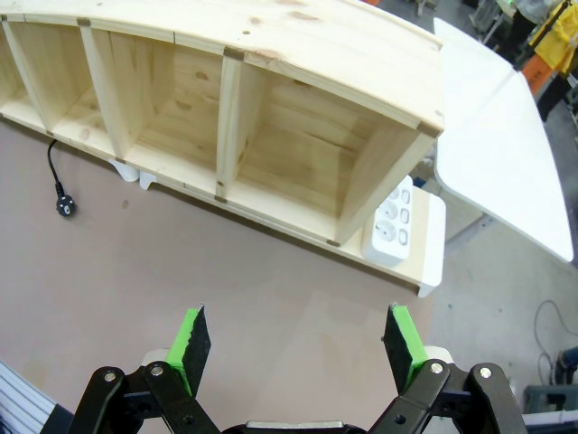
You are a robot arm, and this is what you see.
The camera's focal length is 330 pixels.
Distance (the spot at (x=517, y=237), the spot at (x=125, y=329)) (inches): 95.9
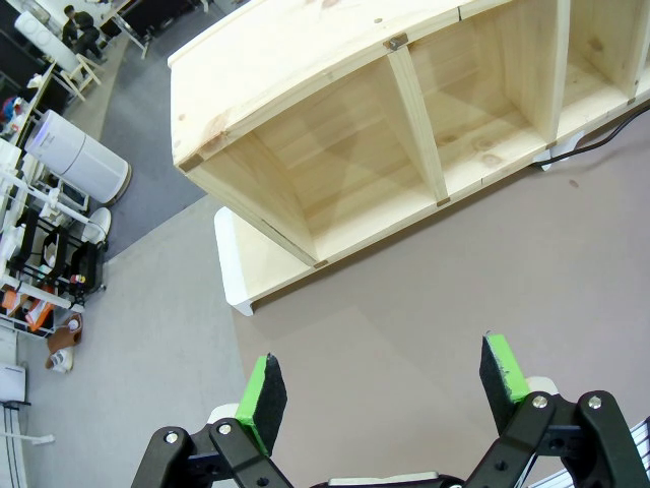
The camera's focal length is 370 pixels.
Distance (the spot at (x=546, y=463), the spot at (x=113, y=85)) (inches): 186.4
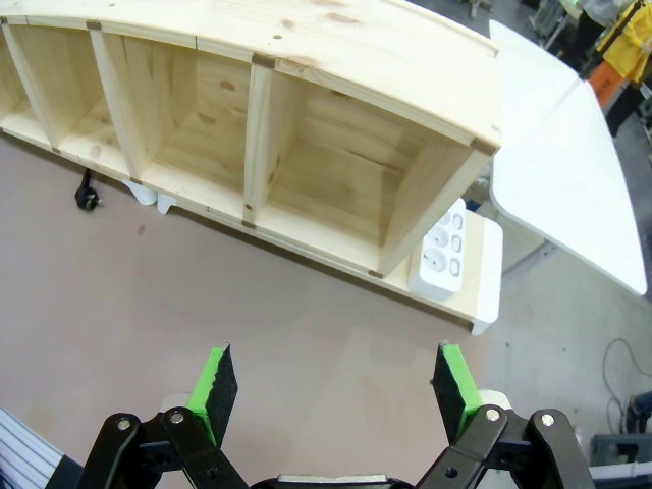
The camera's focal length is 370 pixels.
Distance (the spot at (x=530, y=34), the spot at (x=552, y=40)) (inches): 38.3
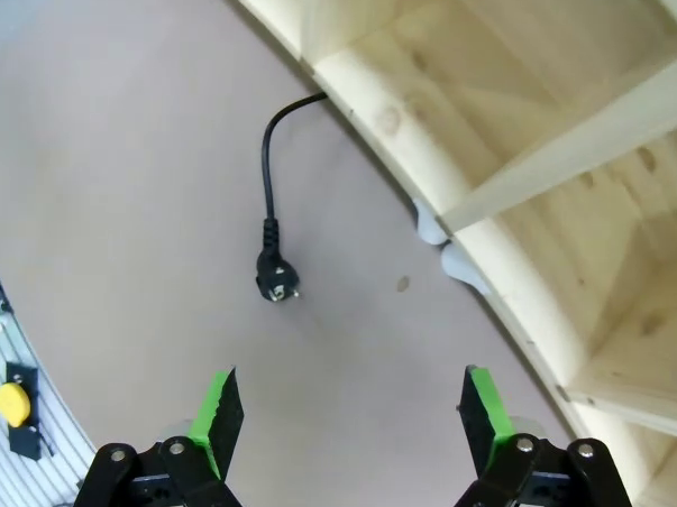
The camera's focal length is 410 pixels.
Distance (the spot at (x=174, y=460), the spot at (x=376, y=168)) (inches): 13.4
